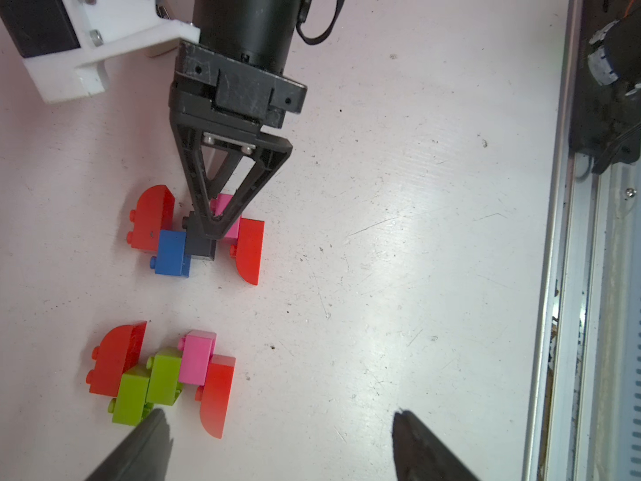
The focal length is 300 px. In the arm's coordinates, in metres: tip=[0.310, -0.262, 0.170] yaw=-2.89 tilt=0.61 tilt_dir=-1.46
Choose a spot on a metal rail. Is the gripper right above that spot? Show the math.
Metal rail: pixel (566, 273)
Where the gripper would land: (258, 351)
Gap right in the picture ≈ 0.303 m
Gap up in the picture ≈ 0.063 m
Picture right, in the arm's axes = (cos(yaw), sin(yaw)) = (cos(-2.89), sin(-2.89)) = (-0.969, -0.249)
Picture up, in the arm's axes = (-sin(yaw), cos(yaw)) = (0.249, -0.969)
Move = gap right × picture right + gap up × picture up = 0.303 × (-0.969, -0.249) + 0.063 × (0.249, -0.969) = (-0.278, -0.136) m
New position = tip + move = (0.310, -0.262) + (-0.278, -0.136) = (0.032, -0.398) m
Distance to move = √((-0.278)² + (-0.136)²) = 0.309 m
Lined up (within 0.02 m)? 0.309 ≥ 0.02, so no
